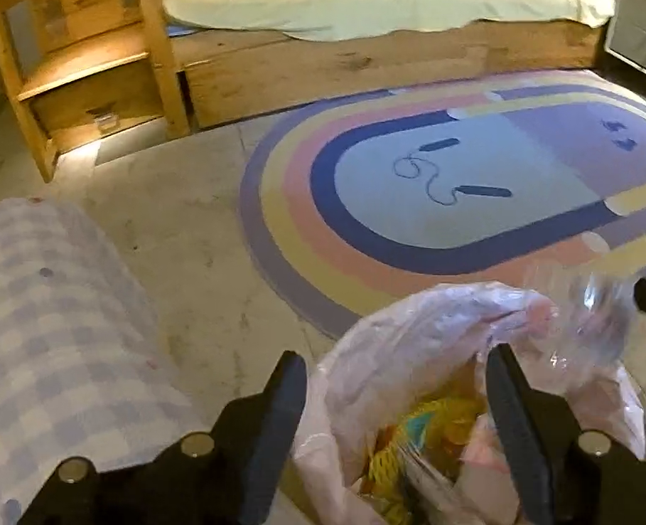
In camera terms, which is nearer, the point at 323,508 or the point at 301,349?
the point at 323,508

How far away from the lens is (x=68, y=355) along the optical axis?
197mm

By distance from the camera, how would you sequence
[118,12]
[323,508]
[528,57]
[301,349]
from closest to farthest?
[323,508], [301,349], [118,12], [528,57]

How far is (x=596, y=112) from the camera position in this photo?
112.1cm

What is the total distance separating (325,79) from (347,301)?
0.72 m

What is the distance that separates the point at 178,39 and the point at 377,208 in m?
0.67

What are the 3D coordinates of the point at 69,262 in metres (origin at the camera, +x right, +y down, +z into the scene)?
(-0.180, 0.000, 0.272)

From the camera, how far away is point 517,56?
1.25 metres

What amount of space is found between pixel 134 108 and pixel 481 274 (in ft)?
3.56

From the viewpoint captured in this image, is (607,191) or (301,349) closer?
(301,349)

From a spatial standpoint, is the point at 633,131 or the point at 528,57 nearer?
the point at 633,131

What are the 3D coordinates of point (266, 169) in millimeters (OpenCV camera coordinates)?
(-135, -215, 1006)

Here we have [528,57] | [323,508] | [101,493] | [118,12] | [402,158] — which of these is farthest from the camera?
[528,57]

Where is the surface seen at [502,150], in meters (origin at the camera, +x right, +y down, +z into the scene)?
(0.436, -0.278, 0.987)

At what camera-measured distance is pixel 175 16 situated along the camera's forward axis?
91.8 centimetres

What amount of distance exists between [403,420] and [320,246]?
0.44m

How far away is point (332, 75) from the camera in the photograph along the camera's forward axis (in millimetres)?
1154

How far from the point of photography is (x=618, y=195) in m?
0.85

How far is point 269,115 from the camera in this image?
1189 mm

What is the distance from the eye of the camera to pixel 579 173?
91.0cm

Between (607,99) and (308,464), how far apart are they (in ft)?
4.93

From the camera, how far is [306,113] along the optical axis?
117.6 cm

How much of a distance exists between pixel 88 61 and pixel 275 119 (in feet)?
1.90
